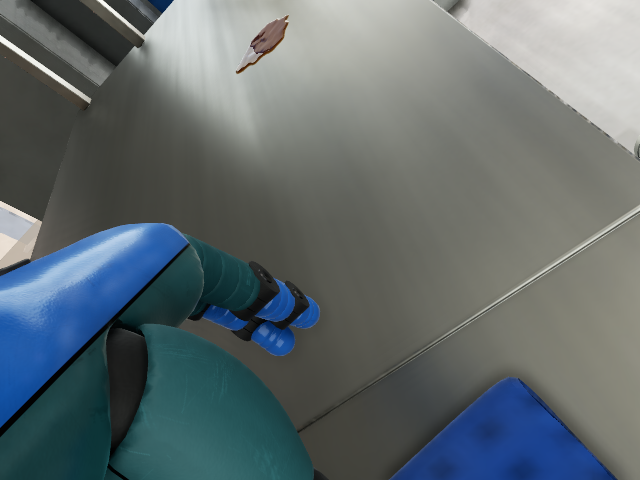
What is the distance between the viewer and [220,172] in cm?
44.8

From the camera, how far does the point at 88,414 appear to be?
0.218 ft

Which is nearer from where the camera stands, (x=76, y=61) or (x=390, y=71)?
(x=390, y=71)

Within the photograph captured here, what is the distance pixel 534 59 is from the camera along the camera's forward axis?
4.900 ft

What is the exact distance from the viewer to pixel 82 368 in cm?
6.9

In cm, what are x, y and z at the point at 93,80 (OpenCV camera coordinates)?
(-71.0, -50.0, 151.9)

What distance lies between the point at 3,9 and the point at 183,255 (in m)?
1.653

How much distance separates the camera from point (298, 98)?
1.370 ft

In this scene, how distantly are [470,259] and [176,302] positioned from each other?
154 mm

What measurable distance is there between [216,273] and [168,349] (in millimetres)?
65

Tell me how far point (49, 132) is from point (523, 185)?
5.619ft

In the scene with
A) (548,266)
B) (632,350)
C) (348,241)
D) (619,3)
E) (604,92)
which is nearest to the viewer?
(632,350)

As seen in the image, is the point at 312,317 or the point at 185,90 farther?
the point at 185,90

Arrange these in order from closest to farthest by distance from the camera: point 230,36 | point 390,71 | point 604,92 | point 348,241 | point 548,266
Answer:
point 548,266, point 348,241, point 390,71, point 230,36, point 604,92

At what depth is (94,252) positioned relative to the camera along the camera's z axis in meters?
0.097

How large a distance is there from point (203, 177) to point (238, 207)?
9.4 centimetres

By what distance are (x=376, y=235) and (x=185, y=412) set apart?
20.4 centimetres

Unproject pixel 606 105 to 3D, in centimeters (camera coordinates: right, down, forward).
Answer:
(73.9, -34.7, 125.0)

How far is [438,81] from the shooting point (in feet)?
0.995

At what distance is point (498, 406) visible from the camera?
17.1 cm

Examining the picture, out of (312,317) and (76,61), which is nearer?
(312,317)

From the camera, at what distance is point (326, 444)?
227 millimetres

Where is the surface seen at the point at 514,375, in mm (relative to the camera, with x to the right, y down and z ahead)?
(75, 52, 186)
